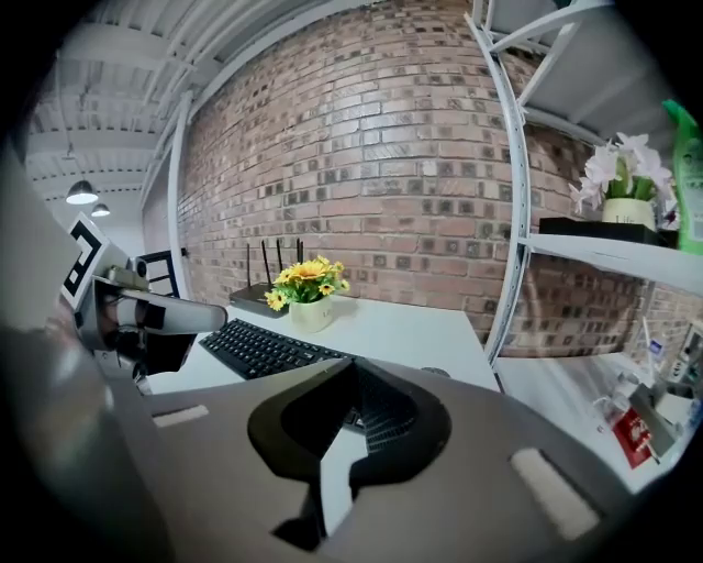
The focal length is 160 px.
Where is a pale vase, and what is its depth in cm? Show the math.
Pixel: (310, 316)
Edges: (310, 302), (316, 332)
Size in the image = sqrt((316 - 310)^2 + (332 - 302)^2) = 31 px
Actual size: about 7.6 cm
Distance from the camera = focal length * actual size / size in the image = 160 * 7.6 / 31 = 39.2 cm
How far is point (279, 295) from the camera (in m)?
0.330
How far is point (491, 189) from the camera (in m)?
0.370
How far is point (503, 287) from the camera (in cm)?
38.7
